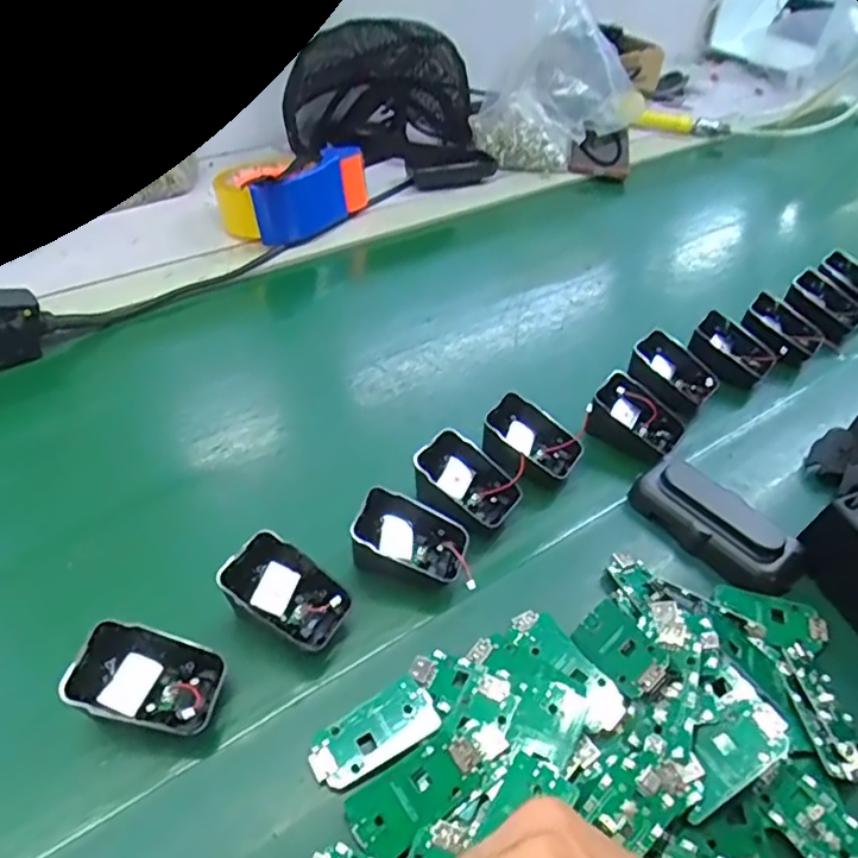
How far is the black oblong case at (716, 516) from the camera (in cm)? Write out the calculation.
Opposite edges: (646, 473), (793, 584)
Real span ≈ 12.0 cm
Span in pixels = √((793 − 646)² + (584 − 473)²) = 184 px
Focal length ≈ 660 px
Depth = focal length × real span / span in pixels = 660 × 12.0 / 184 = 43.0 cm
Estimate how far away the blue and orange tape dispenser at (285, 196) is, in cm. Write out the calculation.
Opposite edges: (221, 214), (366, 184)
Real span ≈ 15.8 cm
Span in pixels = √((366 − 221)² + (214 − 184)²) = 148 px
Depth = focal length × real span / span in pixels = 660 × 15.8 / 148 = 70.5 cm
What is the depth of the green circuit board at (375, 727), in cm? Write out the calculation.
Opposite edges: (313, 774), (431, 697)
Real span ≈ 7.0 cm
Span in pixels = √((431 − 313)² + (774 − 697)²) = 141 px
Depth = focal length × real span / span in pixels = 660 × 7.0 / 141 = 32.8 cm
